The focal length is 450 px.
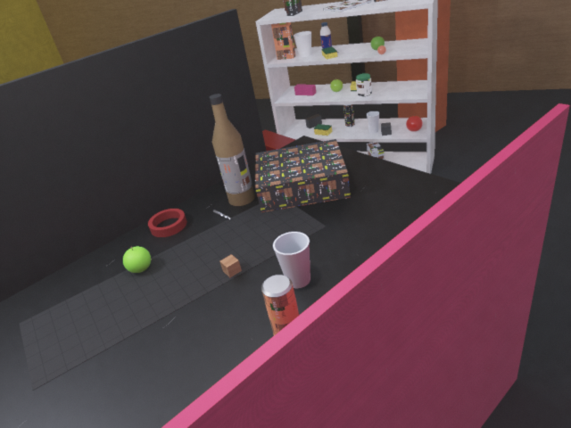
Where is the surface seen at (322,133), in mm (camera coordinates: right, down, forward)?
(203, -444, 2479)

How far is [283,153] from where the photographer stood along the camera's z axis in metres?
1.28

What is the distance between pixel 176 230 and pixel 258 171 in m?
0.27

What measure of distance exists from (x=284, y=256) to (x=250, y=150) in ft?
3.08

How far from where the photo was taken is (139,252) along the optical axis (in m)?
1.04

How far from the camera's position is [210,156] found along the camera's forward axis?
1.64m

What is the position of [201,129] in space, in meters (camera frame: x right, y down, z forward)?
(-0.294, -0.294, 1.574)

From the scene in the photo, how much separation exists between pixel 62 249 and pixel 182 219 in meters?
0.47

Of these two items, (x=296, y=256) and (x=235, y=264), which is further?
(x=235, y=264)

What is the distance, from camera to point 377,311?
0.64 meters

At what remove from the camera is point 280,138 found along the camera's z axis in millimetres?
2370

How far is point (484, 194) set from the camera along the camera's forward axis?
29.58 inches

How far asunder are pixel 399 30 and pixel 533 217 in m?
1.91

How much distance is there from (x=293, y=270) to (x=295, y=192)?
313mm

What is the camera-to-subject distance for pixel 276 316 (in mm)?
771

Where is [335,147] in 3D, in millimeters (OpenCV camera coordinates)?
(141, -186, 1261)

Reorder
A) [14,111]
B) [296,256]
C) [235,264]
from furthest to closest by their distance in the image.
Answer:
1. [14,111]
2. [235,264]
3. [296,256]

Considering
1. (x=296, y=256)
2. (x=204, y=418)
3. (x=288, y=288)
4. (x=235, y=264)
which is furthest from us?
(x=235, y=264)

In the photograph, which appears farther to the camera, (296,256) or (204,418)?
(296,256)

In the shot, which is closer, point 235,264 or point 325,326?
point 325,326

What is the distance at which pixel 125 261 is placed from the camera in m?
1.04

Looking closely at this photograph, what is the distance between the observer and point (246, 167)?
1.21 m

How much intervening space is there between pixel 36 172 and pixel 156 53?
49.8 centimetres
